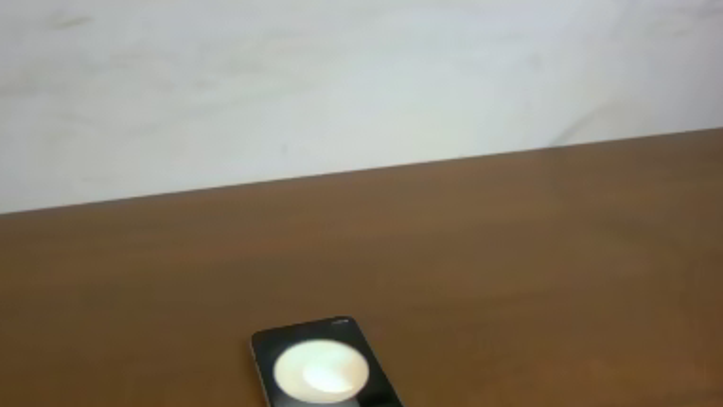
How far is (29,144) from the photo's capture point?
547 millimetres

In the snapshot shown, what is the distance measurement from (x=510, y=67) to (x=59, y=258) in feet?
1.563

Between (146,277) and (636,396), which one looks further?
(146,277)

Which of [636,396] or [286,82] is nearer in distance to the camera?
[636,396]

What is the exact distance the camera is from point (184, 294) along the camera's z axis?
441mm

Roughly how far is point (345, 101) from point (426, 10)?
0.372ft

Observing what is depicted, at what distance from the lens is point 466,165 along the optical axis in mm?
672

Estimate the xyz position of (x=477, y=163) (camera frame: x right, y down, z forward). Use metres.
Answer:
(0.121, -0.041, 0.678)

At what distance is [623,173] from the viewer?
656 millimetres

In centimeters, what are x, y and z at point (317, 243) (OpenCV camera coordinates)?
(-3.8, 3.4, 51.7)

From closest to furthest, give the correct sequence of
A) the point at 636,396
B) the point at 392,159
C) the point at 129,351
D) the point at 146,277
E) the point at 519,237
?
the point at 636,396 → the point at 129,351 → the point at 146,277 → the point at 519,237 → the point at 392,159

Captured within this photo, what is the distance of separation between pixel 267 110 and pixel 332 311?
0.829 ft

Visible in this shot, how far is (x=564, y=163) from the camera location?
677 mm

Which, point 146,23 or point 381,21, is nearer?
point 146,23

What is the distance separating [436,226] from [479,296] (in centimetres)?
10.8

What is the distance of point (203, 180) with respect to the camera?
61.3cm

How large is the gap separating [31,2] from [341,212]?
0.321 meters

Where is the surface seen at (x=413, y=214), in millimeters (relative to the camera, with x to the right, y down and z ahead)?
(46, 11, 567)

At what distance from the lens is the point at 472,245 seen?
20.34 inches

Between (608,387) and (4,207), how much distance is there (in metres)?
0.538

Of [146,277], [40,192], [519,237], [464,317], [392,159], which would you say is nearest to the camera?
[464,317]

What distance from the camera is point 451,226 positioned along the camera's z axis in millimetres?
545

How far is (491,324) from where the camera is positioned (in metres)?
0.418
